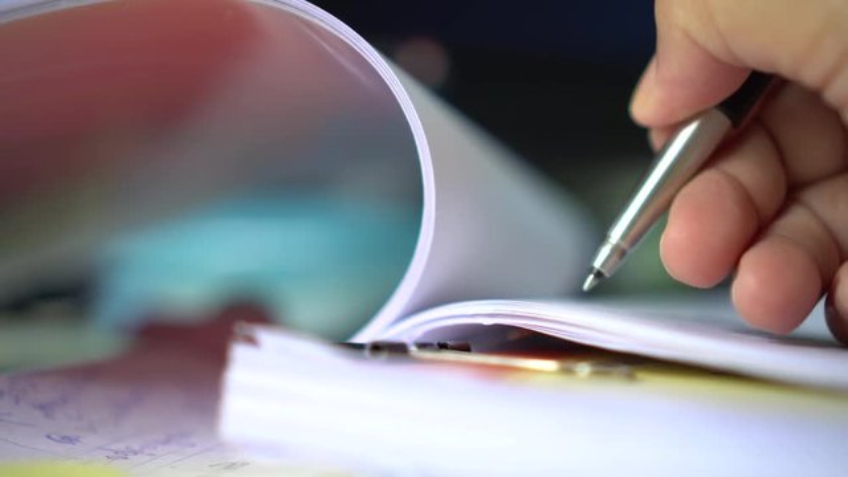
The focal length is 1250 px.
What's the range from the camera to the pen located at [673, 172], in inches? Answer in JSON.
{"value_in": 8.8}

